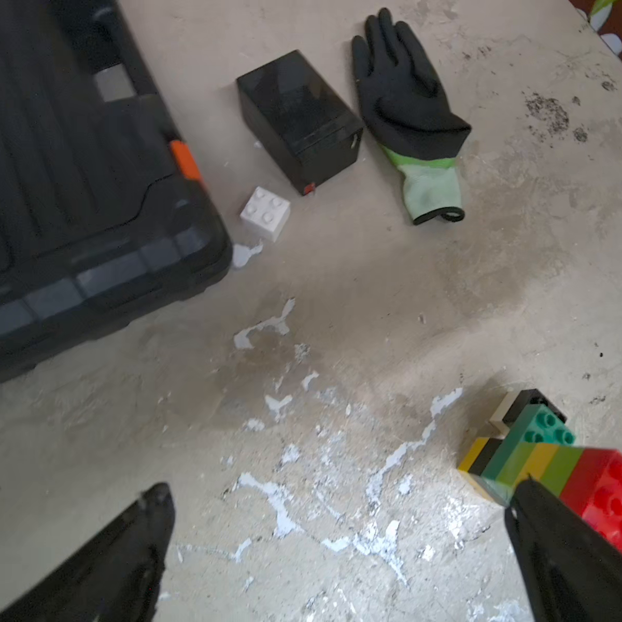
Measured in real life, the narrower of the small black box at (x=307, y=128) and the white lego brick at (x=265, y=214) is the white lego brick.
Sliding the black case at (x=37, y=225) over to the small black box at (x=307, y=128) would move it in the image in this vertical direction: up.
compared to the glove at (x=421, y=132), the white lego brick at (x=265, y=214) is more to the left in this shot.
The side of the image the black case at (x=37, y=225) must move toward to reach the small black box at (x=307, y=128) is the right.
